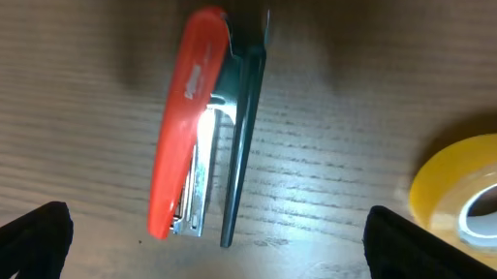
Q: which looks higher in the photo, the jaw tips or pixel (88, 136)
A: pixel (88, 136)
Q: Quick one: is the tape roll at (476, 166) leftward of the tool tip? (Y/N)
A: N
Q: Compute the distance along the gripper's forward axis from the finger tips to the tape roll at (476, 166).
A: about 27 mm
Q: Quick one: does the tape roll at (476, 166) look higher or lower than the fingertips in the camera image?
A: higher
